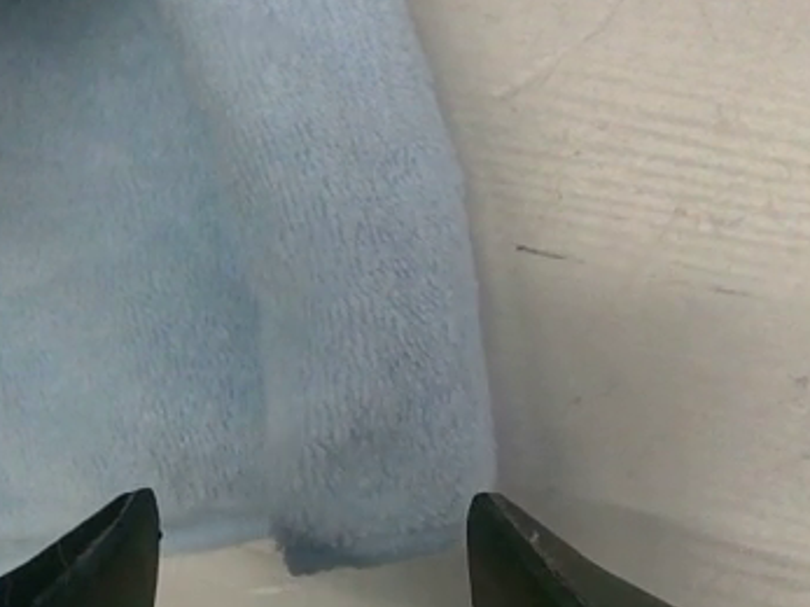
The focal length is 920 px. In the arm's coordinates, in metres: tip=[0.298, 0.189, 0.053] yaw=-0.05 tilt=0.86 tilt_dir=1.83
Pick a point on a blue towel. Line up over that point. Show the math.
Blue towel: at (110, 227)
Spot straight below the gripper: (350, 494)
Gap right in the picture ≈ -0.059 m
Gap up in the picture ≈ 0.052 m
Picture right, in the arm's axes = (cos(yaw), sin(yaw)) = (cos(-0.05), sin(-0.05)) = (0.999, -0.050)
Picture up, in the arm's axes = (-sin(yaw), cos(yaw)) = (0.050, 0.999)
Move = gap right · picture right + gap up · picture up = -0.059 · (0.999, -0.050) + 0.052 · (0.050, 0.999) = (-0.056, 0.055) m
Target = tip + move = (0.298, 0.189) + (-0.056, 0.055) = (0.242, 0.244) m
Length of the move = √((-0.056)² + 0.055²) = 0.078 m
Lined up before moving (within 0.02 m)? 0.078 ≥ 0.02, so no
